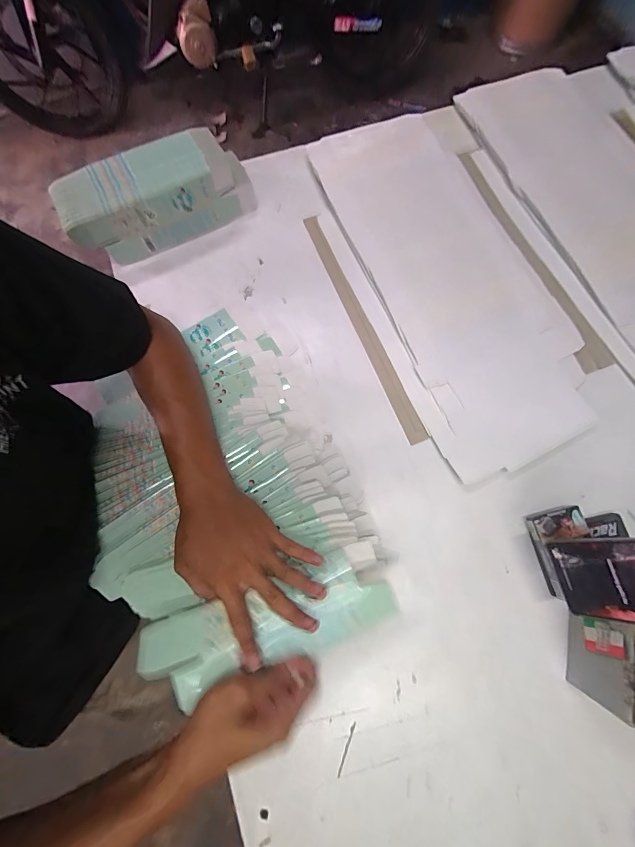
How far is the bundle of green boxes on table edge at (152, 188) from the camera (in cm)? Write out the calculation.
Opposite edges: (65, 233), (239, 161)
Actual size ≈ 29.4 cm
Apparent size = √((239 - 65)² + (233 - 161)²) = 188 px
Focal length ≈ 330 px
Distance from the camera = focal length · actual size / apparent size = 330 · 29.4 / 188 = 51.6 cm
